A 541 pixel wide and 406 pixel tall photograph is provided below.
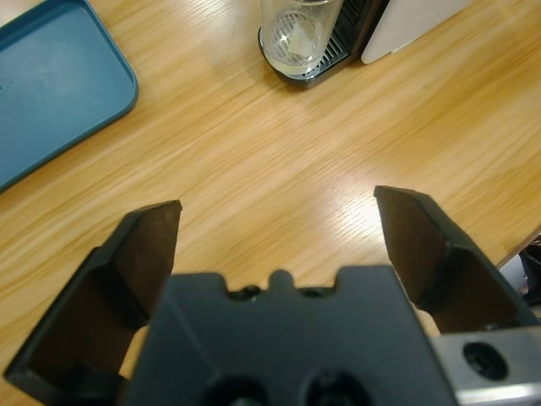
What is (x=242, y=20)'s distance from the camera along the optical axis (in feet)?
0.96

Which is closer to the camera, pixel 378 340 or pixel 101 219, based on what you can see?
pixel 378 340

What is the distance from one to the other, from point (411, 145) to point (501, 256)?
0.16 metres

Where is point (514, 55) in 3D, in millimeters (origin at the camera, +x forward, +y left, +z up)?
(307, -305, 210)

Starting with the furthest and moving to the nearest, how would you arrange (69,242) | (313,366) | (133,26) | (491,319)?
(133,26)
(69,242)
(491,319)
(313,366)

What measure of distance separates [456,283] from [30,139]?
1.264ft

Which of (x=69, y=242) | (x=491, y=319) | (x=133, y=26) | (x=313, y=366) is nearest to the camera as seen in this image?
(x=313, y=366)

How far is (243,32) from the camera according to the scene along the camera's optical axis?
11.42 inches

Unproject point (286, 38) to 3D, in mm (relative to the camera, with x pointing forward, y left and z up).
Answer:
(217, -9, 156)

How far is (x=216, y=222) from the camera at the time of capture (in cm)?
27.0

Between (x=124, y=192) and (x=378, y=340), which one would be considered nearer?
(x=378, y=340)

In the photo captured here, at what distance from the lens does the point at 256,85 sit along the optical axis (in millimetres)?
286

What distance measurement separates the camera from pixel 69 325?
6.1 centimetres

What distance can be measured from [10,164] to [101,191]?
103 millimetres

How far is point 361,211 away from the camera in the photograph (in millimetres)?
279

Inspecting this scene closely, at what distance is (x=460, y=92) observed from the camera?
29.8 cm

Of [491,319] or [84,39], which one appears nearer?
[491,319]

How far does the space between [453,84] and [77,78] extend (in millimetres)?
434

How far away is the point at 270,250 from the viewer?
0.886ft

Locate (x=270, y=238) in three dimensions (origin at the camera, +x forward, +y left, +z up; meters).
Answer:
(0.271, 0.006, -0.021)

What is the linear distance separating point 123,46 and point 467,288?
37.8cm

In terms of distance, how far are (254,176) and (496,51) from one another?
346 millimetres

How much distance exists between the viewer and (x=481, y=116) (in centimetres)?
29.7
